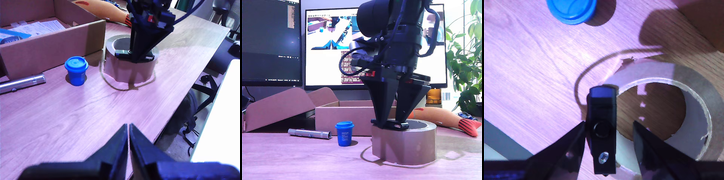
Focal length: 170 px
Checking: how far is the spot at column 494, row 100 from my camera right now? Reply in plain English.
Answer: Looks like 0.194 metres.
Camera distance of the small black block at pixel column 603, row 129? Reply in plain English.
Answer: Around 0.116 metres.
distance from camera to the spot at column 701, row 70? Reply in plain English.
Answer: That's 0.162 metres.
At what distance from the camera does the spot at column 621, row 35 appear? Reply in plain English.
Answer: I'd say 0.163 metres.
